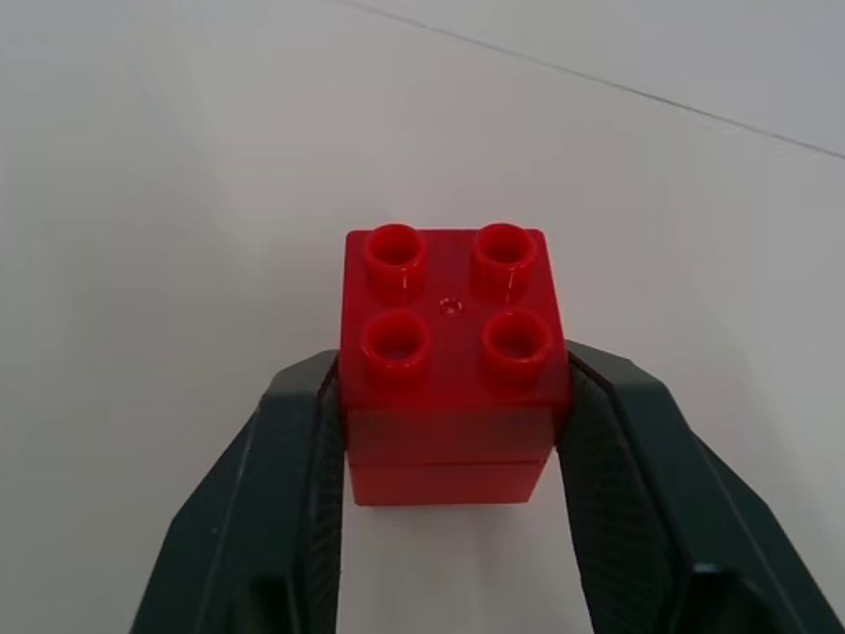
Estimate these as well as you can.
- I'm about to grab the red cube located at (447, 358). How wide is it? Use centimetres. Leave out the unit.
= 3
- How long does the red cube located at (447, 358) measure from end to end? Use centimetres. Leave out the unit.
= 4
- What's the depth to the red cube located at (447, 358)? Use centimetres. Leave out the unit.
= 9
